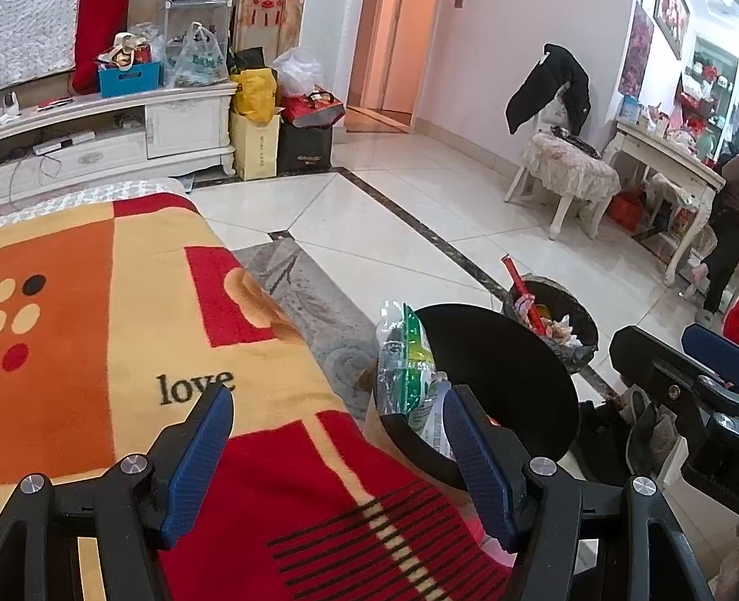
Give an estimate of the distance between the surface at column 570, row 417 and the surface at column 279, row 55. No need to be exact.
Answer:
Roughly 2096 mm
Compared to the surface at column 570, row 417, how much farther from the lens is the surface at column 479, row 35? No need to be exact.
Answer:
Roughly 2061 mm
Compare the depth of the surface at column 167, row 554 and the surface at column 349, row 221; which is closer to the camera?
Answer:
The surface at column 167, row 554
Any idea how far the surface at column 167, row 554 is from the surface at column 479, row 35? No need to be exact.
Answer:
Roughly 3323 mm
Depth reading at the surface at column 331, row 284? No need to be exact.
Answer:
Roughly 1179 mm
